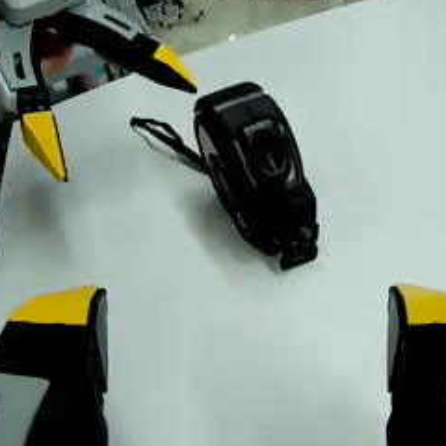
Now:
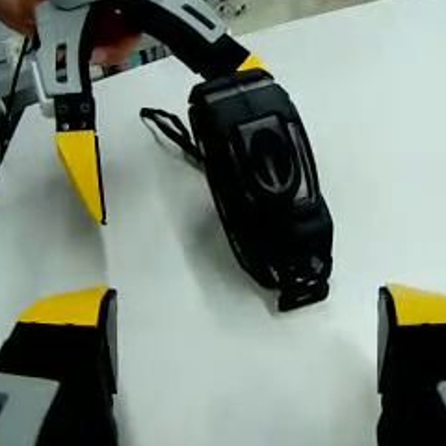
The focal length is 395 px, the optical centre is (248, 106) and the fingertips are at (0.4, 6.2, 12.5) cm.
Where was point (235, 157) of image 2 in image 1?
[240, 152]
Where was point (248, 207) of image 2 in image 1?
[251, 190]
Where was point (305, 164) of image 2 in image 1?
[293, 153]
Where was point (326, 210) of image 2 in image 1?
[309, 188]
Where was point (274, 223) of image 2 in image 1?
[273, 201]
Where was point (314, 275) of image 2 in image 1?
[306, 239]
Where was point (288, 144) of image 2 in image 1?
[281, 139]
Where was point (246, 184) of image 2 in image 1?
[250, 172]
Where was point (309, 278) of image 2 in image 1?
[302, 241]
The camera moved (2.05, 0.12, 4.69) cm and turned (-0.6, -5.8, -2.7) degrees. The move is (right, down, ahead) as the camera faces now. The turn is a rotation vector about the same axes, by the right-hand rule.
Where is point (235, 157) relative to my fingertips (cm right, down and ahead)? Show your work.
Same point in image 1: (240, 152)
Lens distortion: small
Corrected for the turn = (240, 152) rotated by (0.6, 5.8, 2.7) degrees = (278, 148)
Parallax in x = 278 − 235 = 43 px
Pixels from centre = 278 − 248 = 30 px
Depth = (focal length × move right − pixels from centre × move ahead) / parallax = (395 × 2.05 − 30 × 4.69) / 43 = (809.75 − 140.7) / 43 = 669.05 / 43 = 15.6 cm
Right of the camera = (x − centre x) × depth / focal length = (235 − 248) × 15.6 / 395 = -0.5 cm
Down from the camera = (y − centre y) × depth / focal length = (157 − 106) × 15.6 / 395 = 2.0 cm
From the fingertips = (right, down, depth) − fingertips = (-0.5, 2.0, 15.6) − (0.4, 6.2, 12.5) = (-0.9, -4.2, 3.1) cm
Is that point where the fingertips would close? no
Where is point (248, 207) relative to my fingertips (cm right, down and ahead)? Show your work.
Same point in image 1: (251, 190)
Lens distortion: small
Corrected for the turn = (251, 190) rotated by (0.6, 5.8, 2.7) degrees = (287, 187)
Parallax in x = 287 − 248 = 39 px
Pixels from centre = 287 − 248 = 39 px
Depth = (focal length × move right − pixels from centre × move ahead) / parallax = (395 × 2.05 − 39 × 4.69) / 39 = (809.75 − 182.91) / 39 = 626.84 / 39 = 16.1 cm
Right of the camera = (x − centre x) × depth / focal length = (248 − 248) × 16.1 / 395 = 0.0 cm
Down from the camera = (y − centre y) × depth / focal length = (207 − 106) × 16.1 / 395 = 4.1 cm
From the fingertips = (right, down, depth) − fingertips = (0.0, 4.1, 16.1) − (0.4, 6.2, 12.5) = (-0.4, -2.1, 3.6) cm
Is that point where the fingertips would close? no
